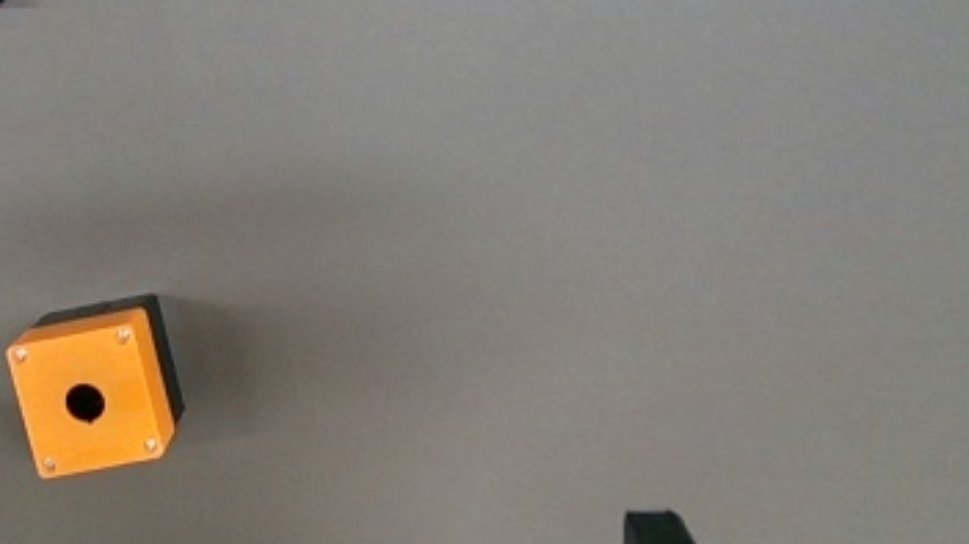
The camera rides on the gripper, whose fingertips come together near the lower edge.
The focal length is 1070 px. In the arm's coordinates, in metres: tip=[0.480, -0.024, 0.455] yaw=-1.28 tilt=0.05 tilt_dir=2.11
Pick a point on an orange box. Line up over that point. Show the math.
Orange box: pixel (95, 382)
Where the gripper would land: (391, 147)
Offset right in the picture ≈ -0.161 m
Offset up in the picture ≈ -0.118 m
Picture right, in the arm's axes = (cos(yaw), sin(yaw)) = (cos(-1.28), sin(-1.28)) = (0.287, -0.958)
Picture up, in the arm's axes = (-sin(yaw), cos(yaw)) = (0.958, 0.287)
Move = offset right × picture right + offset up × picture up = -0.161 × (0.287, -0.958) + (-0.118) × (0.958, 0.287) = (-0.159, 0.120) m
New position = tip + move = (0.480, -0.024) + (-0.159, 0.120) = (0.321, 0.096) m
Distance to move = √((-0.159)² + 0.120²) = 0.199 m
Lined up already (within 0.02 m)? 0.199 ≥ 0.02, so no
